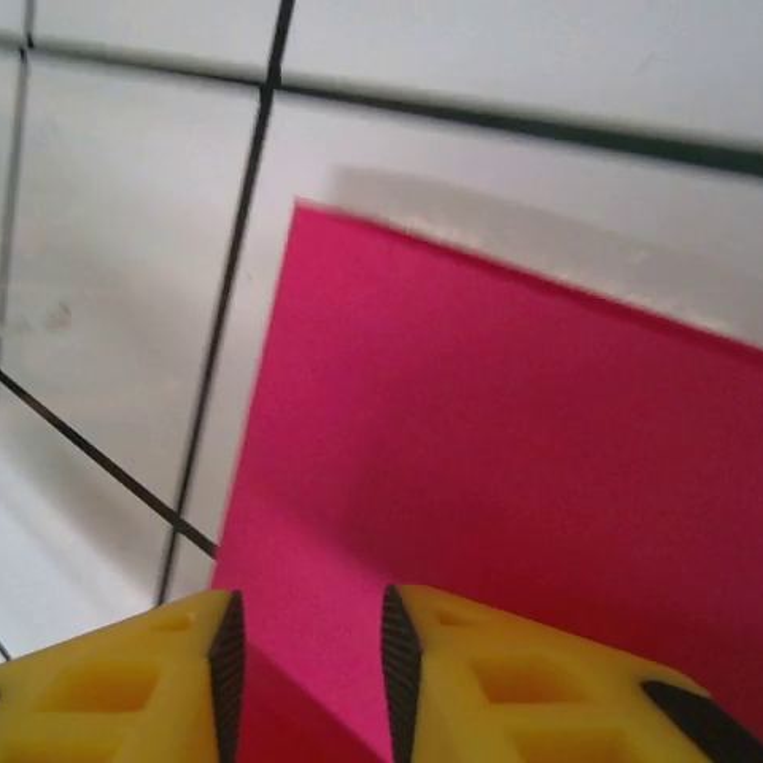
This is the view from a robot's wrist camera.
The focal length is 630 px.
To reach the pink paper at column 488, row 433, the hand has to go right.
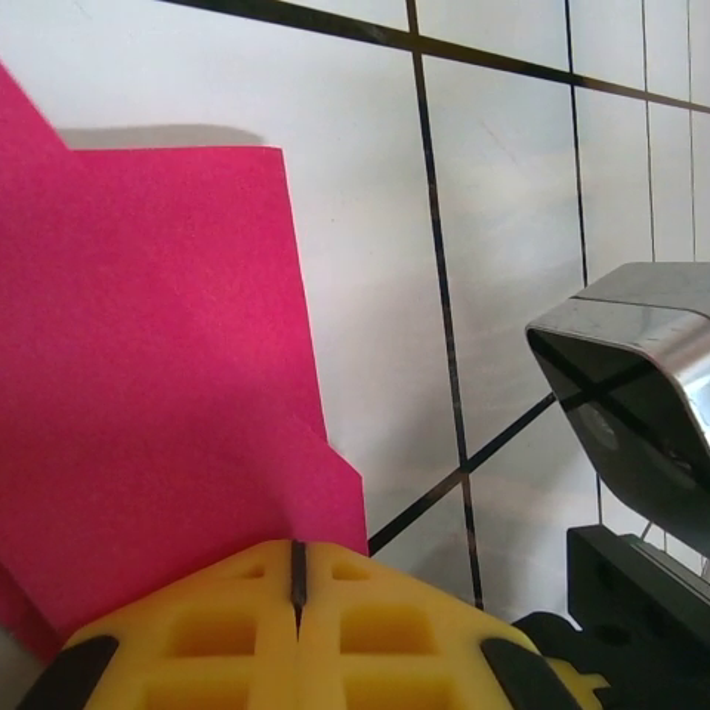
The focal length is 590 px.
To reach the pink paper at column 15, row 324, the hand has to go left.
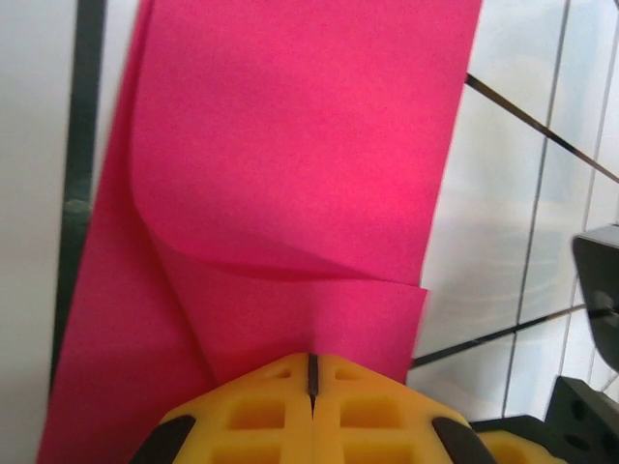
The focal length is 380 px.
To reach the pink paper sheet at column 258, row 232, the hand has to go left.
